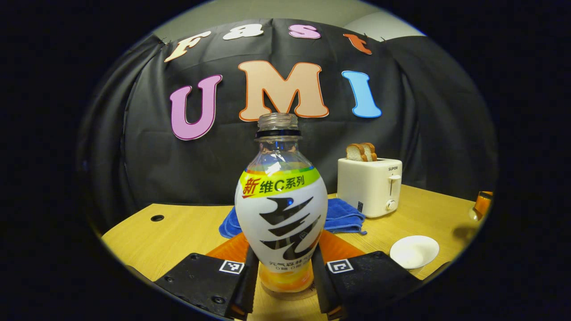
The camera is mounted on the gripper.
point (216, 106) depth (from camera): 21.9 inches.
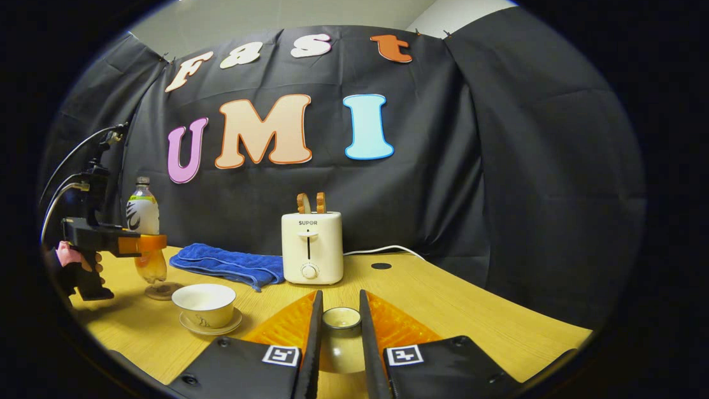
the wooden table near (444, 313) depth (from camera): 10.1 inches.
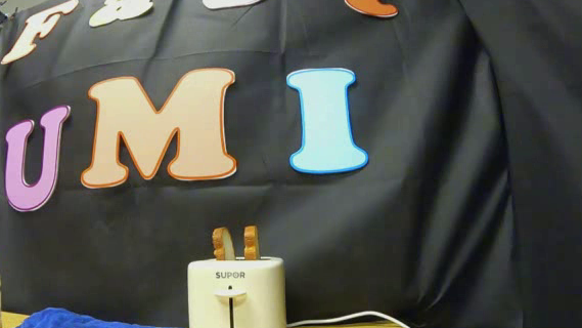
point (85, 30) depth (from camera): 36.9 inches.
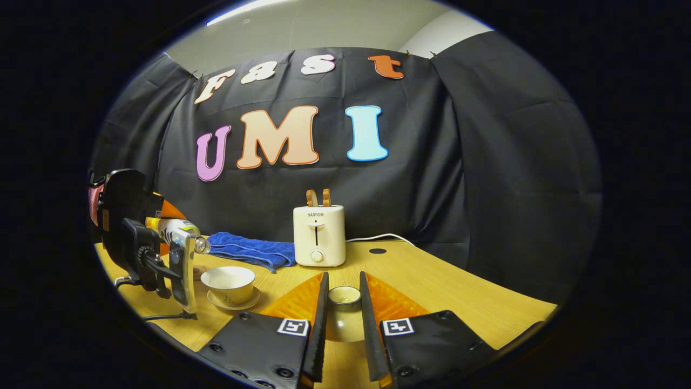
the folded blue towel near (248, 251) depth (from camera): 17.1 inches.
